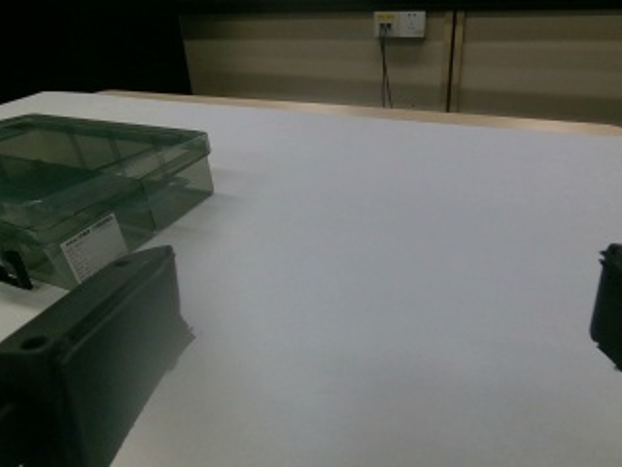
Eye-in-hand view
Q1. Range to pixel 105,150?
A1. Around 0.368 m.

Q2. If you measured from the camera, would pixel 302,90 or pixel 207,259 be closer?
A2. Pixel 207,259 is the nearer one.

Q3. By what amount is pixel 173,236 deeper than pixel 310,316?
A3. About 0.076 m.

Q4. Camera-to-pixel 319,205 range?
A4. 0.302 m, roughly.

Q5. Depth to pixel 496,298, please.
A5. Estimated at 0.204 m.

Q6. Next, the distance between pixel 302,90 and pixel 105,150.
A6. It's about 1.380 m.

